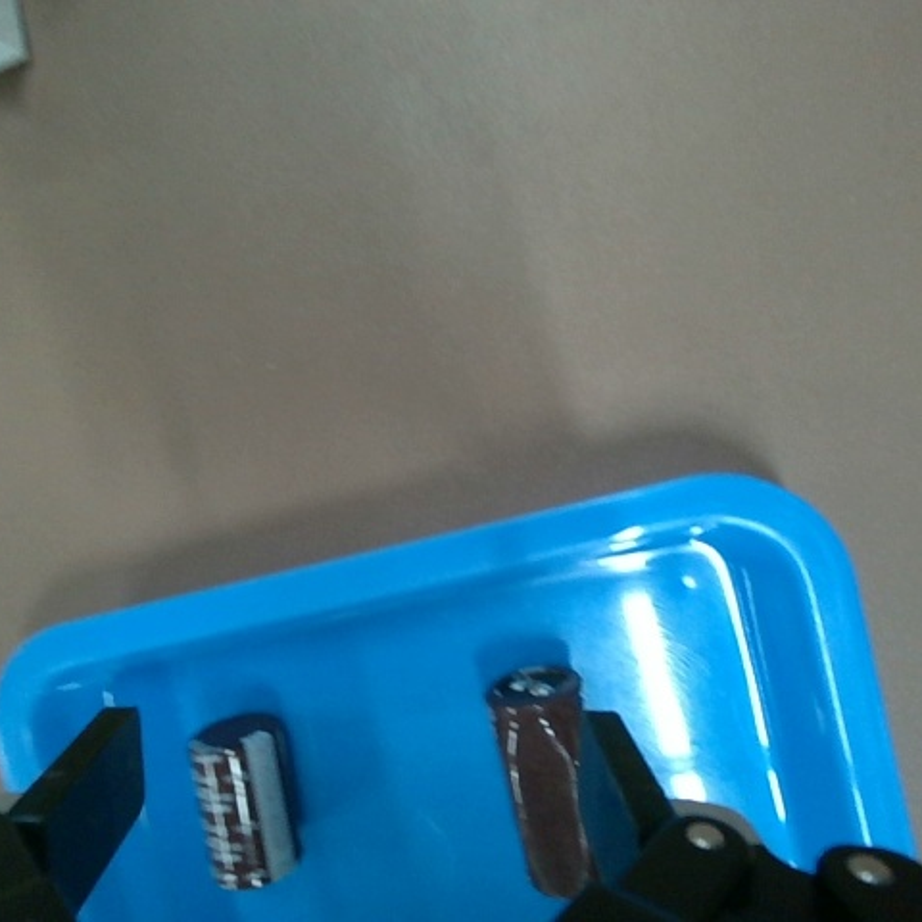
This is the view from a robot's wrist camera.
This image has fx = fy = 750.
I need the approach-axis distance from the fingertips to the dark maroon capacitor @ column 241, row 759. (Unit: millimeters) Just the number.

61

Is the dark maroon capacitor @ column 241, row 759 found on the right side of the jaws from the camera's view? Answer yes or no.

No

